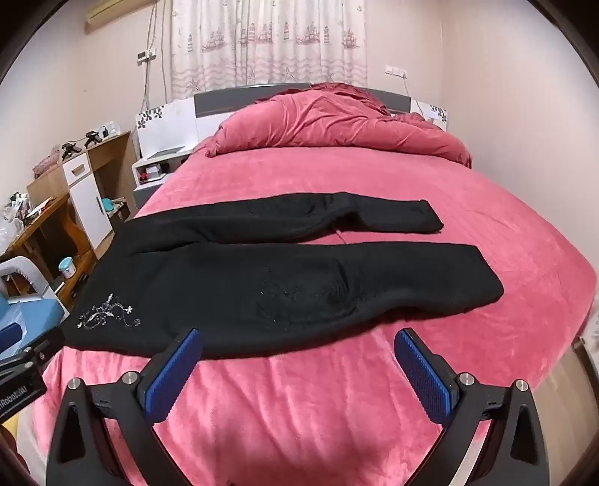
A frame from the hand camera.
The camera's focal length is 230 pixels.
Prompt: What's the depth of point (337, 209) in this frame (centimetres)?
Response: Approximately 47.3 centimetres.

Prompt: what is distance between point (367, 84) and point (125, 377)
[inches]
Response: Approximately 87.9 inches.

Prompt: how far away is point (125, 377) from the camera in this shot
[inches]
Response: Approximately 2.4 inches.

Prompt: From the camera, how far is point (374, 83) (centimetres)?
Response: Approximately 151.0 centimetres.

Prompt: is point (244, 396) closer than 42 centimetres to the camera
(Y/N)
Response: Y.

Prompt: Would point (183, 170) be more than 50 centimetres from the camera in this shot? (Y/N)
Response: Y.

